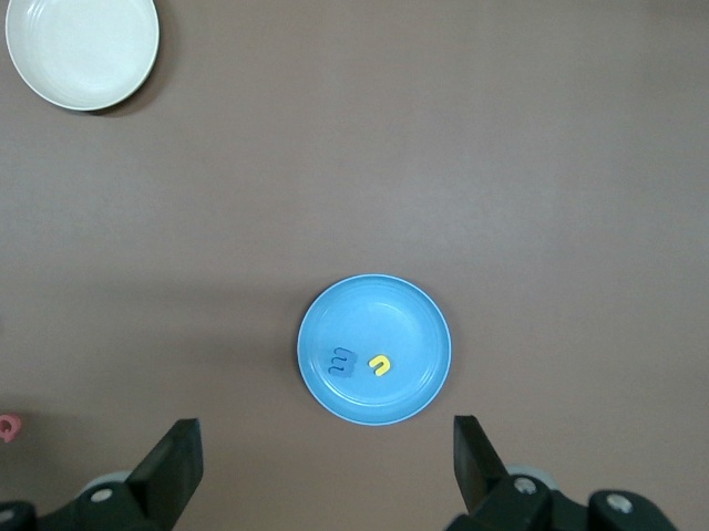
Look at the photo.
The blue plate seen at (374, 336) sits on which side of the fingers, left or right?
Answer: Right
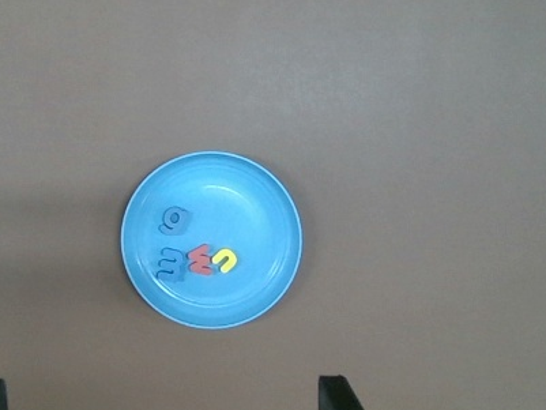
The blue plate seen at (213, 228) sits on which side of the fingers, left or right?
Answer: Right
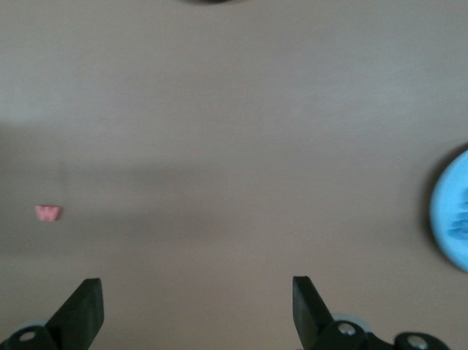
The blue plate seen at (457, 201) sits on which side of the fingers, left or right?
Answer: Right
